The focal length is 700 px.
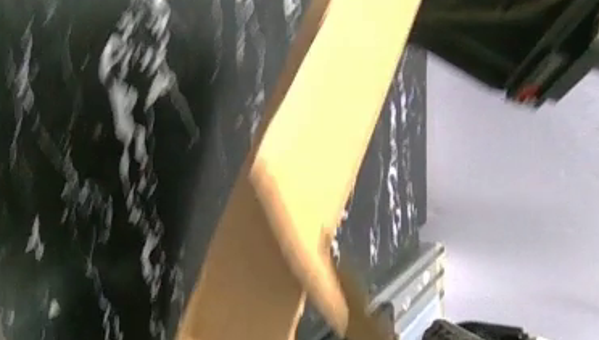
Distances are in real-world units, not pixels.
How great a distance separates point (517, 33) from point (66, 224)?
0.781 ft

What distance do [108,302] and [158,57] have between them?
0.13m

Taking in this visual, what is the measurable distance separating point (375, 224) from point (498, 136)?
0.716 ft

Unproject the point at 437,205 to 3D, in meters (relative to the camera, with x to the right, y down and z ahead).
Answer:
(0.165, 0.045, 0.873)

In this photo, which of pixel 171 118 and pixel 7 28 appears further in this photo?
pixel 171 118

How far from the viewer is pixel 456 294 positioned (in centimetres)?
89.6

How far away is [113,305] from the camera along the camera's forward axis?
1.127 feet

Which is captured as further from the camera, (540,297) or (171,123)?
(540,297)

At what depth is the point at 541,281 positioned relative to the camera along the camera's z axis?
0.84 m

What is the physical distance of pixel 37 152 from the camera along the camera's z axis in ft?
0.98

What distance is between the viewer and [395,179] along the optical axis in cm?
73.9

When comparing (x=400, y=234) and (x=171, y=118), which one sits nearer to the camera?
(x=171, y=118)

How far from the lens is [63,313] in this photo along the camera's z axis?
31.1cm

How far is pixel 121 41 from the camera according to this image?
34.7cm

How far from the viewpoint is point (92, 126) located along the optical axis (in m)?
0.33

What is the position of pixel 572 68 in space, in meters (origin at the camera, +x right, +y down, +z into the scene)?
(0.131, -0.048, 0.361)

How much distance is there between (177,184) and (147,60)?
0.07 m

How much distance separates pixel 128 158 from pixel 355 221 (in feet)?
1.06

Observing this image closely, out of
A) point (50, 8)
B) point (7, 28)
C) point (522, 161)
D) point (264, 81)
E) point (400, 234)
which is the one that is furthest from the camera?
point (522, 161)

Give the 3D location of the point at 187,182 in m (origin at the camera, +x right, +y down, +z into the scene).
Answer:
(-0.065, 0.008, 0.400)

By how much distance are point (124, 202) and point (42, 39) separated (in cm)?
9.2

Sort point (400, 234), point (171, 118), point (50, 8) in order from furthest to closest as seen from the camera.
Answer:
point (400, 234) → point (171, 118) → point (50, 8)

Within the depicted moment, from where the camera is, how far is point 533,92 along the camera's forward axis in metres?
0.39
